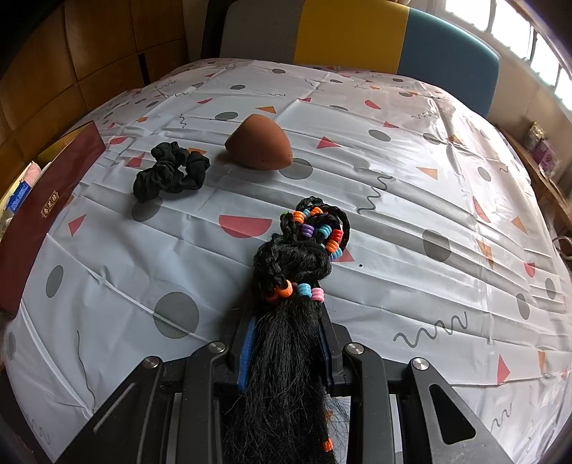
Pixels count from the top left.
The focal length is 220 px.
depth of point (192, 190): 0.168 meters
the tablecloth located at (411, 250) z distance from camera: 0.147 meters
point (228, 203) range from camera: 0.162 meters
